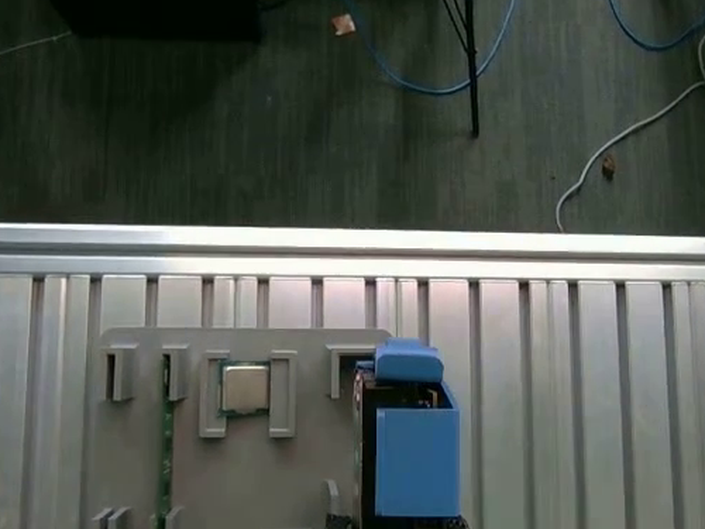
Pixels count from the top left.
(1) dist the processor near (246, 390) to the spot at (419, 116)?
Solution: 104.8cm
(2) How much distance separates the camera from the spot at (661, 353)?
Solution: 42.7cm
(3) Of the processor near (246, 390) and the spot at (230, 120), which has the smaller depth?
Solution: the processor near (246, 390)
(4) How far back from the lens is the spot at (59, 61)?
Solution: 126.5cm
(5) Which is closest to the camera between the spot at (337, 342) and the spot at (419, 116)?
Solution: the spot at (337, 342)
